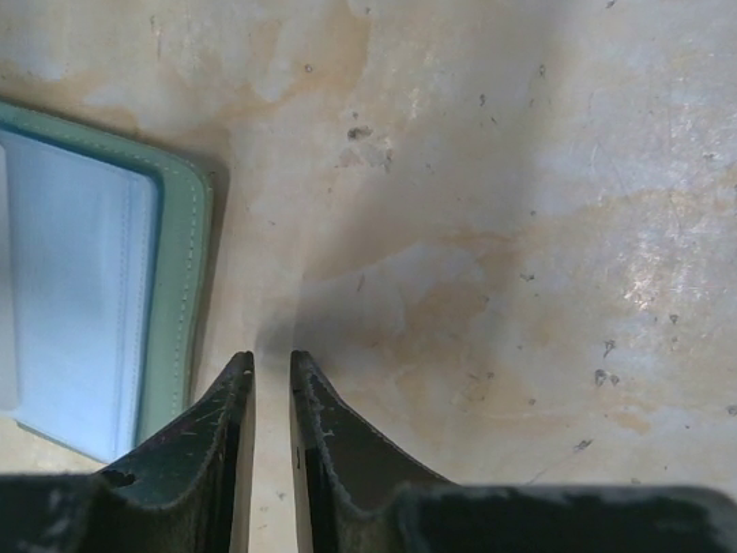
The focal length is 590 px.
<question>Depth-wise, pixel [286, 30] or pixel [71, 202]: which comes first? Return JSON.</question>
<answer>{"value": "pixel [286, 30]"}</answer>
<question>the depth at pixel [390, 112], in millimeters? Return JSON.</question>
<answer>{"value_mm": 123}</answer>
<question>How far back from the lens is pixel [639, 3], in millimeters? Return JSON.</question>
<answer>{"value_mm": 107}</answer>
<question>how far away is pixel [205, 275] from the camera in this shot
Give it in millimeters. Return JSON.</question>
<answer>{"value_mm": 146}</answer>
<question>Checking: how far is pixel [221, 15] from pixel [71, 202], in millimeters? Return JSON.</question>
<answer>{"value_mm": 62}</answer>
